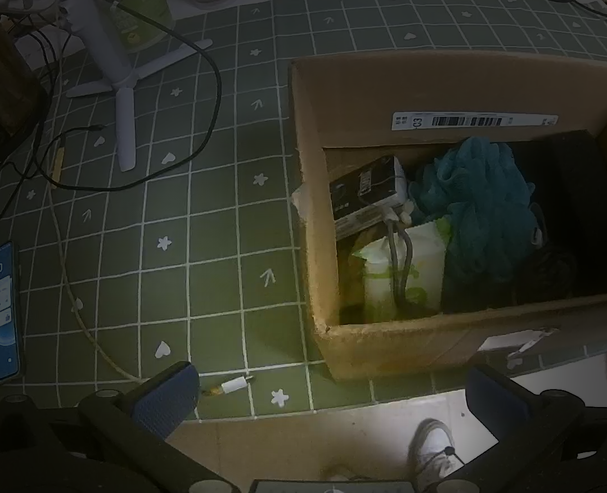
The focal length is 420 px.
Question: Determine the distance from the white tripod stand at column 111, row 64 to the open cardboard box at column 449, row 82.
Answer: ~364 mm

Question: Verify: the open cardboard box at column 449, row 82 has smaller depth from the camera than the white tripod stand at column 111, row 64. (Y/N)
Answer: Y

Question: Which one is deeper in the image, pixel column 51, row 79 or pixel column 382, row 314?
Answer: pixel column 51, row 79

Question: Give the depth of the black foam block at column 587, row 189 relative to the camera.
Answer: ~251 mm

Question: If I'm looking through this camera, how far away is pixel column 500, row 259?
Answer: ~232 mm

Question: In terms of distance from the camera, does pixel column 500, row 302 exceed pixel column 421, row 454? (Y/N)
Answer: N

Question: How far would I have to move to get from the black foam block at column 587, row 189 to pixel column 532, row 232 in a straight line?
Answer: ~76 mm

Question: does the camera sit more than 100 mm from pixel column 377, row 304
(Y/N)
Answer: Y

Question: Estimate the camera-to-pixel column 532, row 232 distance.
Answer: ~233 mm

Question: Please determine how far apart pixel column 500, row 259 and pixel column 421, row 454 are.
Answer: ~824 mm

